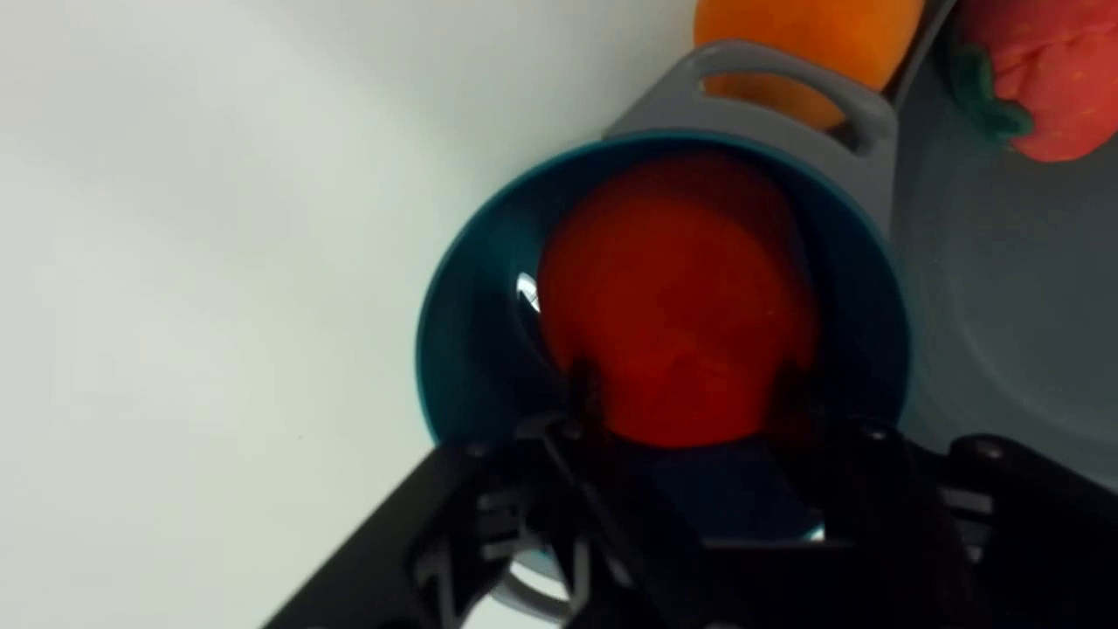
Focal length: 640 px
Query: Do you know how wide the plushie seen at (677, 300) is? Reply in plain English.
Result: 69mm
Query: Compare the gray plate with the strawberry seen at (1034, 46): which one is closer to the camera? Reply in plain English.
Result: The closer one is the strawberry.
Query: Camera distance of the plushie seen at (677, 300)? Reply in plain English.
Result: 152mm from the camera.
